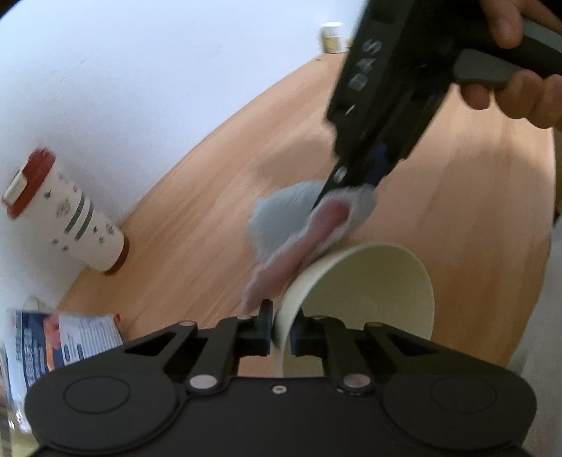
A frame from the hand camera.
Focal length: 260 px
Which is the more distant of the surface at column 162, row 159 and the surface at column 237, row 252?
The surface at column 162, row 159.

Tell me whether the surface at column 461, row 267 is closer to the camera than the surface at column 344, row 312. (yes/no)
No.

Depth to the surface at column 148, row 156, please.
0.345 m.

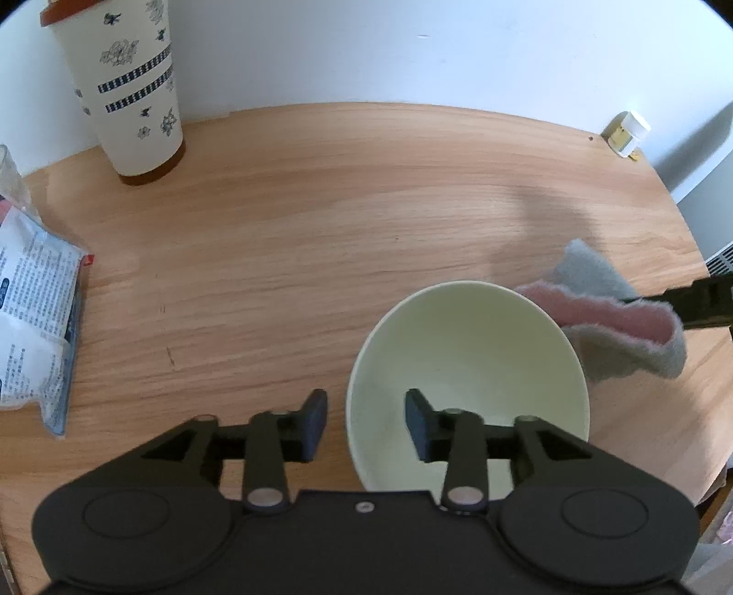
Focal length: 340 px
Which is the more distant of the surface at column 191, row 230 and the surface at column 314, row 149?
The surface at column 314, row 149.

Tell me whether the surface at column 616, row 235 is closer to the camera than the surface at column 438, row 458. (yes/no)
No.

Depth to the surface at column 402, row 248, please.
0.229 m.

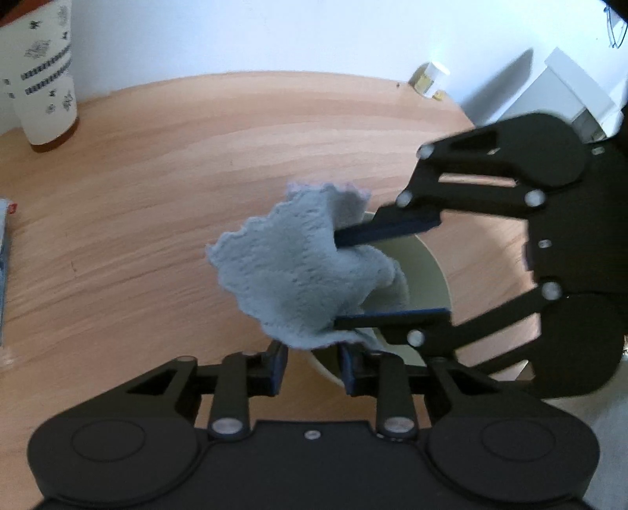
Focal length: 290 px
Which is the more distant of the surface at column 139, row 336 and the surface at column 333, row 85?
The surface at column 333, row 85.

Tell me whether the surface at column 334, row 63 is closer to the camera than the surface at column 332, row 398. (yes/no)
No.

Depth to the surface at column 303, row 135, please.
0.297 m.

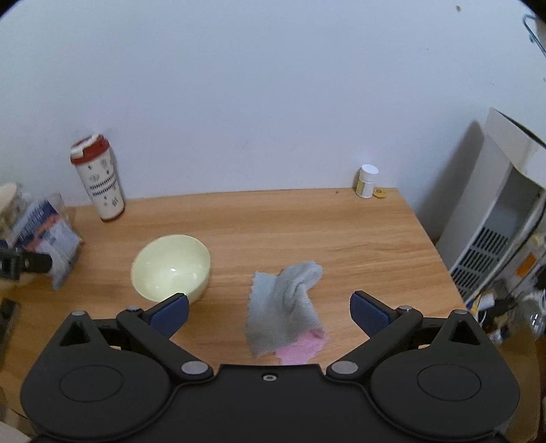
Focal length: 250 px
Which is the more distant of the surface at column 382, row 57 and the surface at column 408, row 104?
The surface at column 408, row 104.

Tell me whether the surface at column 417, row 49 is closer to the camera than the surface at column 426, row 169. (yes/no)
Yes.

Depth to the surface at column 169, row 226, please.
0.472 m.

